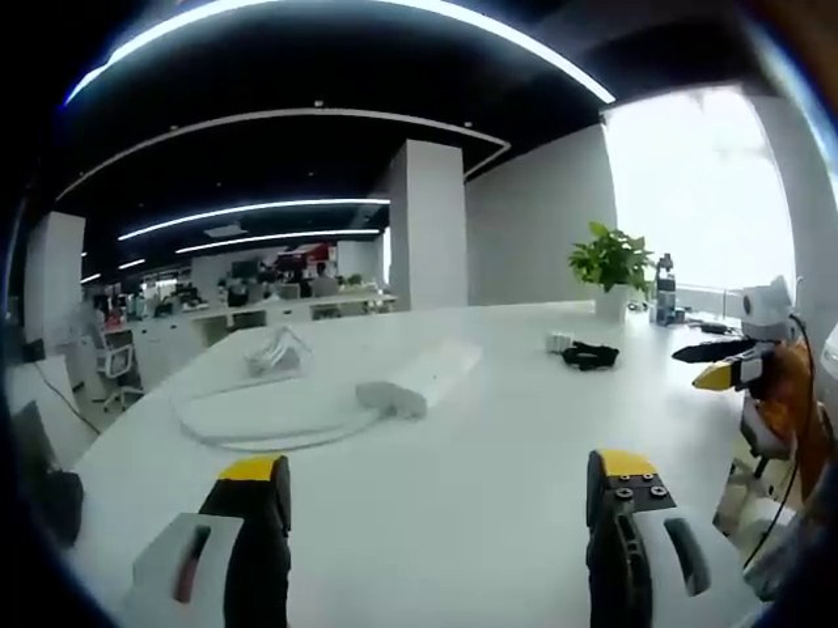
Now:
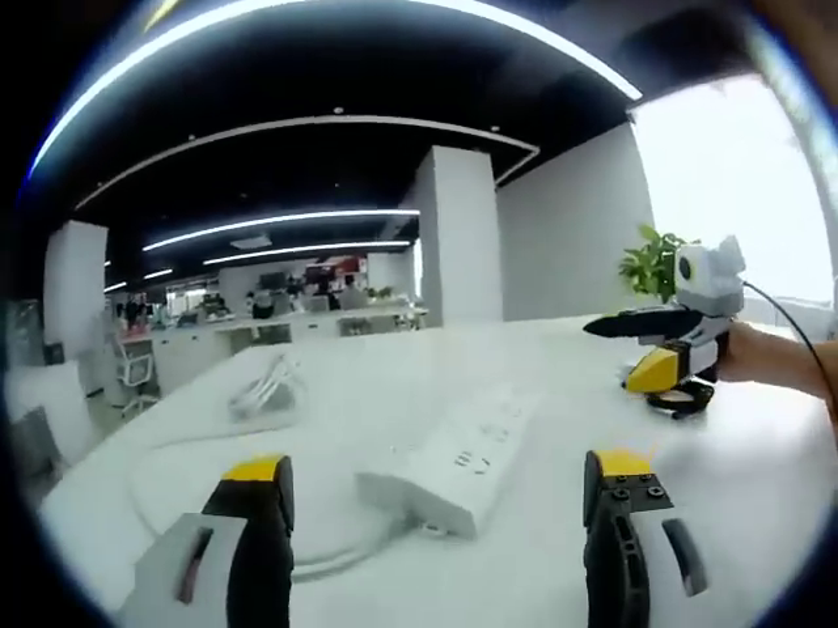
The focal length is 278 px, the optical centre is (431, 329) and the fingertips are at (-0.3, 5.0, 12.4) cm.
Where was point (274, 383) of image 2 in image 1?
[283, 347]
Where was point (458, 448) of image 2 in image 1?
[422, 371]
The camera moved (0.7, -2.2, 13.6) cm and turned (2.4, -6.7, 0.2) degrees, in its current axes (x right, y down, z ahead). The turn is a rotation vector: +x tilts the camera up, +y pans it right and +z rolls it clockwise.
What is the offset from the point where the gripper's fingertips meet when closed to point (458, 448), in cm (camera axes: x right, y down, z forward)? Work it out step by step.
Match in image 1: (422, 371)
Lens distortion: too large to triangulate
Estimated depth ~ 19.0 cm
Right of the camera ~ 2.0 cm
Down from the camera ~ 8.7 cm
From the fingertips = (right, down, depth) - fingertips = (2.0, 8.7, 19.0) - (-0.3, 5.0, 12.4) = (2.3, 3.7, 6.6) cm
Between the fingers? no
